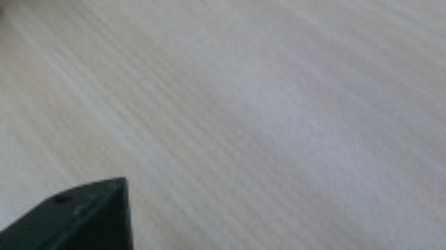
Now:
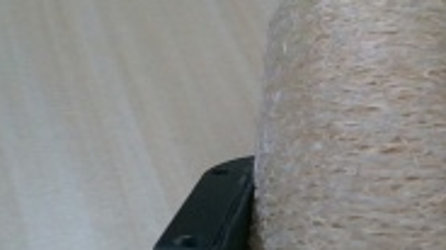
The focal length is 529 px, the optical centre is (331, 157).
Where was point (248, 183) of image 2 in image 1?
on the gripper
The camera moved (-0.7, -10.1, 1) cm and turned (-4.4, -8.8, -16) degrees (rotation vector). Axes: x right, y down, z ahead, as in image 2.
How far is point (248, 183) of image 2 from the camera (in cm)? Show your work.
Same point in image 1: it moves with the camera, so can't triangulate
Depth by eye ≈ 8.7 cm
